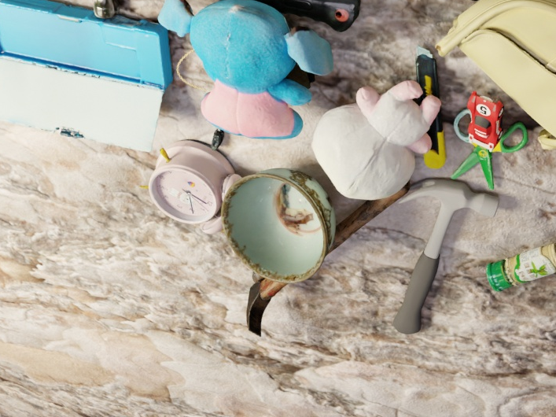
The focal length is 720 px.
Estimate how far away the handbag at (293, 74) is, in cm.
90.5
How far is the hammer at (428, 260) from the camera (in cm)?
103.3
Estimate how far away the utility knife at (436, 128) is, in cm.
88.8
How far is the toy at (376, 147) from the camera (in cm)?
88.4
